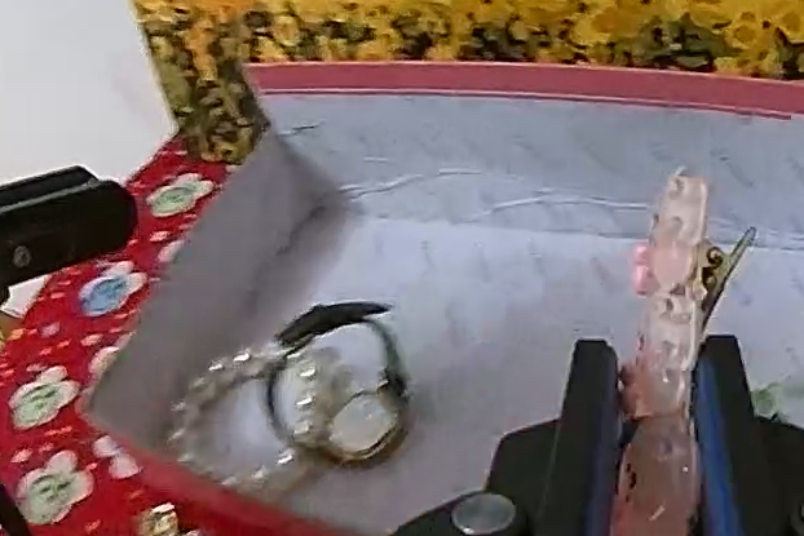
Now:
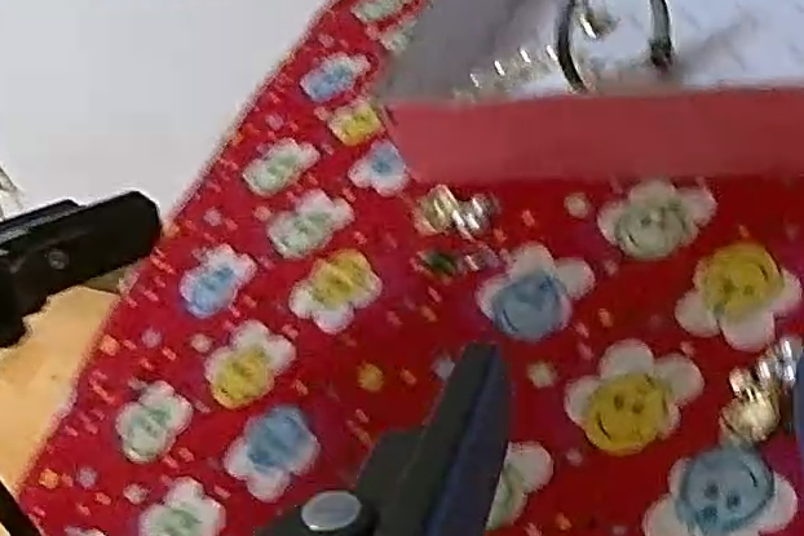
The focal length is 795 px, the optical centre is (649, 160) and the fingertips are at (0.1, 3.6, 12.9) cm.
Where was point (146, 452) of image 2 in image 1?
out of view
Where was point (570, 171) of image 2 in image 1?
[278, 532]
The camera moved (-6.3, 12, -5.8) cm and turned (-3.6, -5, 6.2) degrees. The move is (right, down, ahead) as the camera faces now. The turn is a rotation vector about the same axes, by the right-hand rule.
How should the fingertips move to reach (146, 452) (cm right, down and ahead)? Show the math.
In image 1: out of view, so can't triangulate
Estimated depth ≈ 25.9 cm
Right of the camera ≈ -20.4 cm
Down from the camera ≈ 11.9 cm
Offset = (right, down, depth) - fingertips = (-20.4, 11.9, 25.9) - (0.1, 3.6, 12.9) = (-20.5, 8.3, 13.0) cm
Would the fingertips close on that exact spot? no
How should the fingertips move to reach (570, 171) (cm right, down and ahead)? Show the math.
In image 1: (278, 532)
Lens distortion: too large to triangulate
Estimated depth ≈ 30.5 cm
Right of the camera = (x - centre x) * depth / focal length = (570 - 649) * 30.5 / 795 = -3.0 cm
Down from the camera = (y - centre y) * depth / focal length = (171 - 160) * 30.5 / 795 = 0.4 cm
Offset = (right, down, depth) - fingertips = (-3.0, 0.4, 30.5) - (0.1, 3.6, 12.9) = (-3.1, -3.2, 17.6) cm
Would the fingertips close on that exact spot? no
